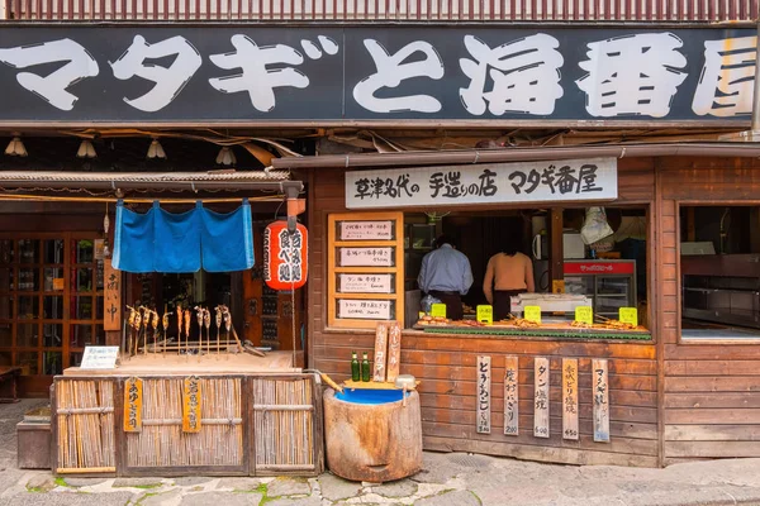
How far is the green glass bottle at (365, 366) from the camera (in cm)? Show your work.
Endpoints: (365, 351), (365, 382)
Real size ≈ 39.8 cm
Apparent size = 382 − 351 = 31 px
Focal length ≈ 520 px
Distance from the camera = focal length × real size ÷ apparent size = 520 × 39.8 ÷ 31 = 667.6 cm
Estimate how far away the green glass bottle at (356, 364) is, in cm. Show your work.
Endpoints: (354, 350), (355, 382)
Real size ≈ 41.0 cm
Apparent size = √((355 − 354)² + (382 − 350)²) = 32 px
Distance from the camera = focal length × real size ÷ apparent size = 520 × 41.0 ÷ 32 = 666.2 cm
